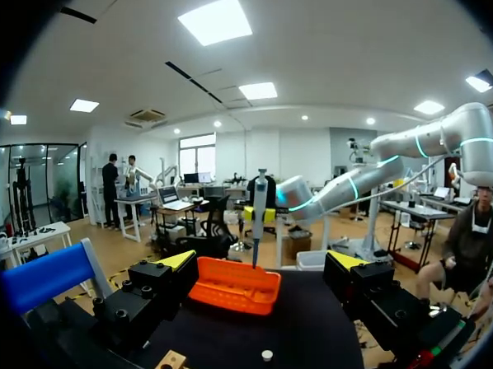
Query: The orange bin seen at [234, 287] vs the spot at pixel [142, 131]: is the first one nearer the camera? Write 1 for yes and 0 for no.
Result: 1
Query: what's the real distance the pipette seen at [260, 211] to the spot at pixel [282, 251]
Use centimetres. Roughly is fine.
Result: 221 centimetres or so.
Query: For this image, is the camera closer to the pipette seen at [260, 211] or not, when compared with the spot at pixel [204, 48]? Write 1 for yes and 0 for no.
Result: 1
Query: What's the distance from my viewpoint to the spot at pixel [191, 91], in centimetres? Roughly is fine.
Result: I'd estimate 272 centimetres.
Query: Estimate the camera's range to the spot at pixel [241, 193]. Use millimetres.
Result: Looks like 3999 millimetres.
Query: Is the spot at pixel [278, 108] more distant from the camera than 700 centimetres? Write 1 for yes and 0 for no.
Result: 0
